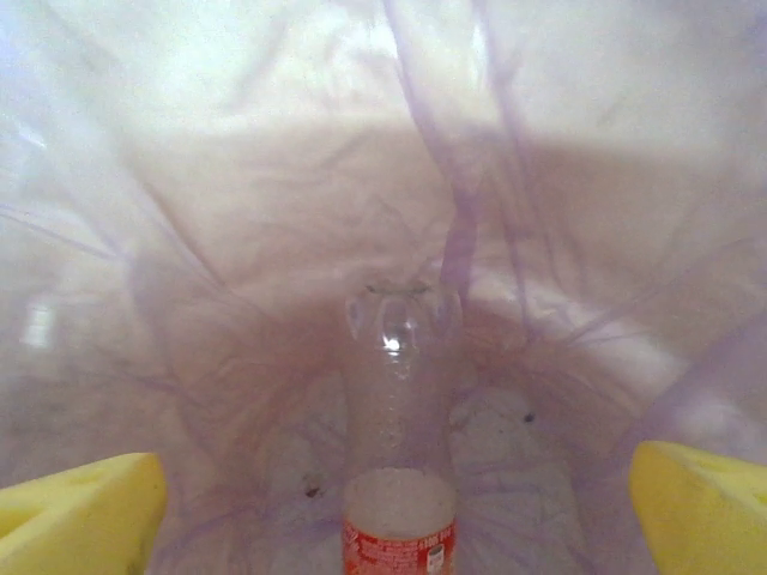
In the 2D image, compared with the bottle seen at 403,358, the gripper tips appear lower.
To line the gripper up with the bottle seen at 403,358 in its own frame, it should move 0.6 centimeters right and 4.7 centimeters down.
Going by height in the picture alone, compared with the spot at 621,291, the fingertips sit lower.
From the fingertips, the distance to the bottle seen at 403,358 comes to 12.1 centimeters.
